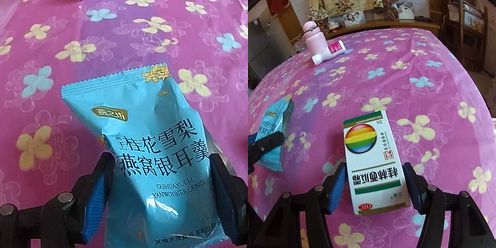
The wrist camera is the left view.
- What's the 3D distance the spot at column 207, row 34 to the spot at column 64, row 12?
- 21.2 cm.
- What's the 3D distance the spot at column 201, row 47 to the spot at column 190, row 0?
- 13.5 cm.
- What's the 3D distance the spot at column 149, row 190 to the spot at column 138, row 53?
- 17.0 cm.
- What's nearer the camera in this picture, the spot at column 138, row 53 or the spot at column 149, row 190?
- The spot at column 149, row 190.
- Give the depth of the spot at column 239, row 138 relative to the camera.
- 17.2 cm.
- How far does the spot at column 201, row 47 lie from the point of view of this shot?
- 23.4 cm.
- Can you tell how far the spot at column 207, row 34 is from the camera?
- 24.9 cm.
